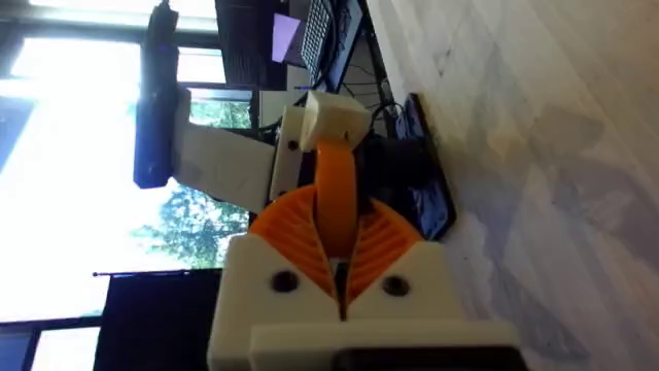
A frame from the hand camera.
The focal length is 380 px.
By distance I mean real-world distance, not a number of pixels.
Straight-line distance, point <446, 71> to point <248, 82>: 160 centimetres.
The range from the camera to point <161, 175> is 31 centimetres.
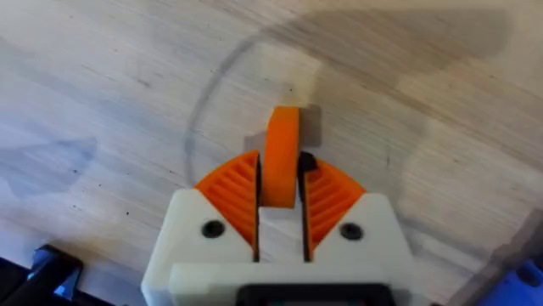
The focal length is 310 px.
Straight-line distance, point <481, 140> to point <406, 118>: 6 centimetres.
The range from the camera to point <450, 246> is 27 centimetres.
